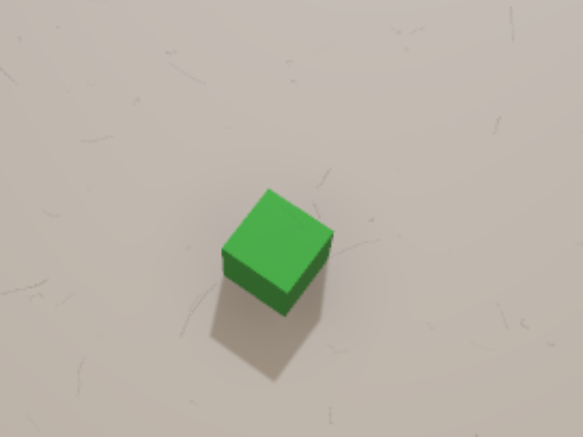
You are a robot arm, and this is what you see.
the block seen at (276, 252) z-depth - 37.9 centimetres
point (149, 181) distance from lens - 42.1 centimetres
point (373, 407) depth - 38.8 centimetres
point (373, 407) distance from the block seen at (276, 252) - 7.1 centimetres
